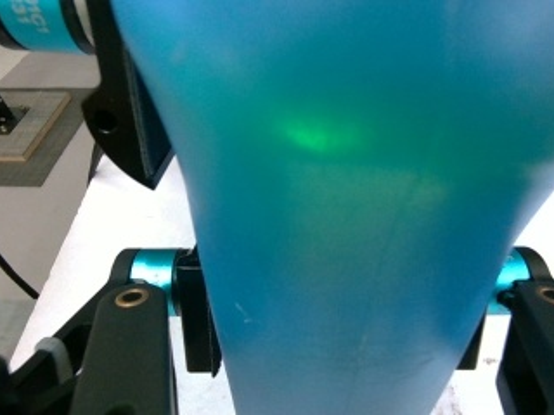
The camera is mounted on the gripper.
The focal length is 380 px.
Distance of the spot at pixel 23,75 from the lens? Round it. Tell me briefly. The camera is 1.8 m from the spot at pixel 23,75.
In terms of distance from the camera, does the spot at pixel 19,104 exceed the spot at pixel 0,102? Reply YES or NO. YES
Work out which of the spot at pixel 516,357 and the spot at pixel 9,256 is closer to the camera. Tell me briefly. Looks like the spot at pixel 516,357.
